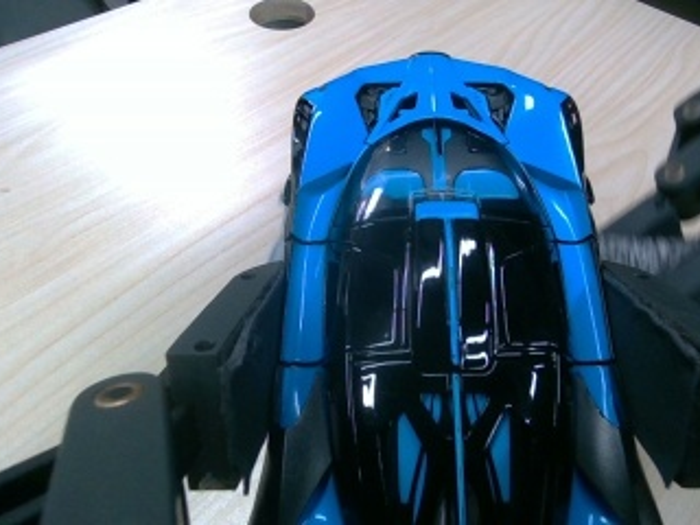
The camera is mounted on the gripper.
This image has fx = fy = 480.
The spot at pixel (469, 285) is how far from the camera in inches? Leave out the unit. 3.0
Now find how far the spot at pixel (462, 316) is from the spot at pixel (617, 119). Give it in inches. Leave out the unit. 11.6
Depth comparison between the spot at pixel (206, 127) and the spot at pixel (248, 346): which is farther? spot at pixel (206, 127)
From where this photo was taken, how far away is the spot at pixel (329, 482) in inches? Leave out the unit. 2.8
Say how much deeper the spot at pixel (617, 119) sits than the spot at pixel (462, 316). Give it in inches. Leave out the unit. 8.9
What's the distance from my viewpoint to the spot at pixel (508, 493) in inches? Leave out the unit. 2.6
